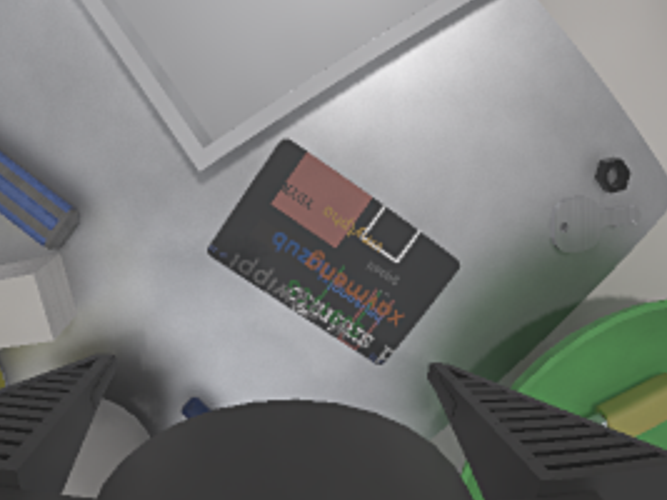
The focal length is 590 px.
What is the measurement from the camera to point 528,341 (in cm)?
24.2

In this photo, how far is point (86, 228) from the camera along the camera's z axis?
0.214 m

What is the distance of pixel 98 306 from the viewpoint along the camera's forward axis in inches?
8.76

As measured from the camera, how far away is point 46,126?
0.662 feet

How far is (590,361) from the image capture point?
242mm

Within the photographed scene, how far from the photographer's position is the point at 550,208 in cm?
22.7

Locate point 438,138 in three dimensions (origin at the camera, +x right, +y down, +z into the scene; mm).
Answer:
(40, -42, 216)

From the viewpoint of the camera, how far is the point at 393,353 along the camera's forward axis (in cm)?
23.8

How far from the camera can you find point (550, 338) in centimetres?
24.6

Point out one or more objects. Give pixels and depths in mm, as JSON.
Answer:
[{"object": "nut", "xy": [620, 173], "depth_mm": 223}, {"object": "block", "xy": [6, 306], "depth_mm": 191}, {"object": "card", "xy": [333, 253], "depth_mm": 224}, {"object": "plug", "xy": [640, 406], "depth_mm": 234}]
